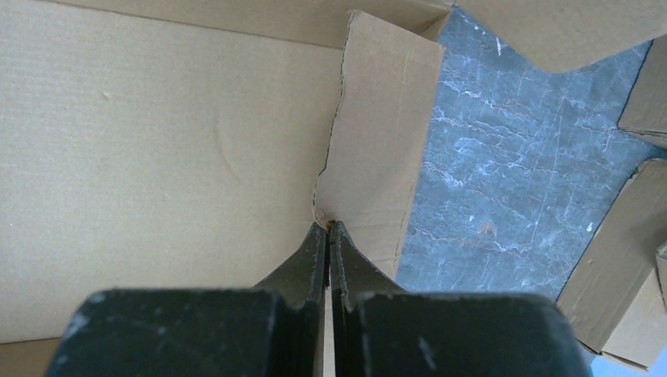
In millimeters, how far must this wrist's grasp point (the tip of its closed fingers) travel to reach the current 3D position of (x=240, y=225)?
84

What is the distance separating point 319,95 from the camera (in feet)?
0.68

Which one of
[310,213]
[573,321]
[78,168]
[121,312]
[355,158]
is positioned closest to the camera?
[121,312]

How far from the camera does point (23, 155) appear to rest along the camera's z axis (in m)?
0.17

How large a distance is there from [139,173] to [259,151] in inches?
2.62

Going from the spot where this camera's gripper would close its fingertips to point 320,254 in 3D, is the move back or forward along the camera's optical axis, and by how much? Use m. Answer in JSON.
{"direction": "back", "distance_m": 0.046}

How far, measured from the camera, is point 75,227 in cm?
18.3

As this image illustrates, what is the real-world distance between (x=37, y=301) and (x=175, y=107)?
13.2cm

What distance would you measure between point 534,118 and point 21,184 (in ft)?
1.09

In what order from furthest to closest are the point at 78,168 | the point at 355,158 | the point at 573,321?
the point at 573,321
the point at 78,168
the point at 355,158

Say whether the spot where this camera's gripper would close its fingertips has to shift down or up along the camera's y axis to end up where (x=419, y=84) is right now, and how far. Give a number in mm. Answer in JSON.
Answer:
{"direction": "up", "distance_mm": 64}

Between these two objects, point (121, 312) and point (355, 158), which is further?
point (355, 158)

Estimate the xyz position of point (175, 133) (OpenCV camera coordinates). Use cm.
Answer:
(-8.6, -3.1, 18.6)

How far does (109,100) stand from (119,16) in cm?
4.1

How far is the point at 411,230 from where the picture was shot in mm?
255

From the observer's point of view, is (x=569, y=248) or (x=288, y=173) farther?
(x=569, y=248)

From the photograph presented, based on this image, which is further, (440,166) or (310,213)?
(440,166)

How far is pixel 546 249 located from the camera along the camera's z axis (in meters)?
0.31

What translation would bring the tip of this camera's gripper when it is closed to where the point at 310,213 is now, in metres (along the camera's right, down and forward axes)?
(-0.013, -0.001, 0.075)

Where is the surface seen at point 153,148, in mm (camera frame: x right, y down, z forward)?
(-97, -22, 185)

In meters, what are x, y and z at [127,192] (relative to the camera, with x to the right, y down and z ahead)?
(-0.112, 0.001, 0.186)

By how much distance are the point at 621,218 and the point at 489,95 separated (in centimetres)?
19.3

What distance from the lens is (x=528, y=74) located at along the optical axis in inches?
9.86

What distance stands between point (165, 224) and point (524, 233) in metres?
0.28

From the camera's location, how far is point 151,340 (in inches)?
1.23

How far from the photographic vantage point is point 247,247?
217 millimetres

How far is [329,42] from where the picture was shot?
0.20m
